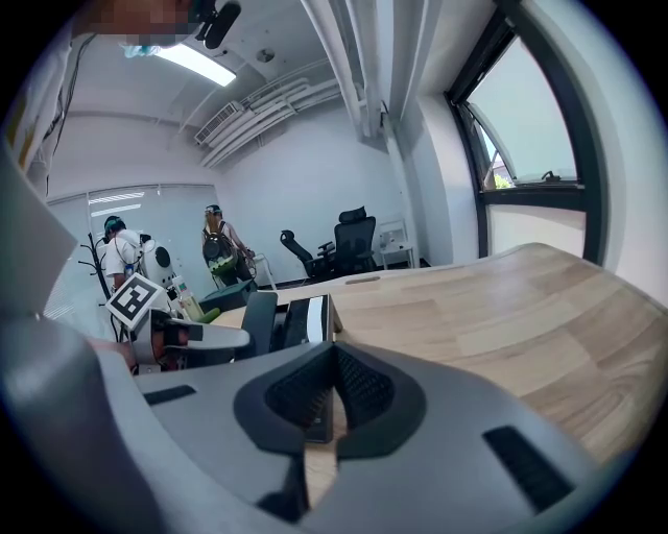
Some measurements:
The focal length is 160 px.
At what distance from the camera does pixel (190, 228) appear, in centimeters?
approx. 198.9 cm
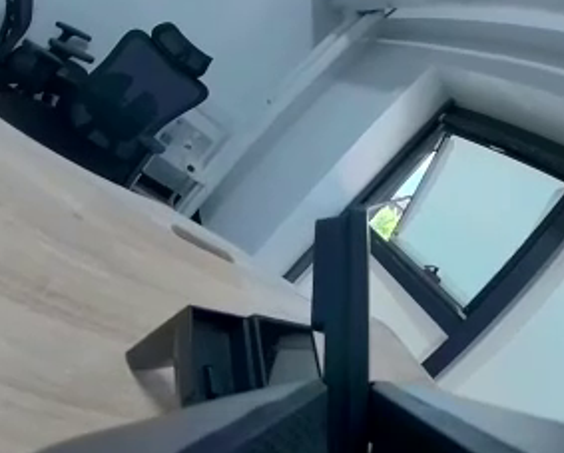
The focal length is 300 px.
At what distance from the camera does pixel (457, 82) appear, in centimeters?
approx. 123.8 cm
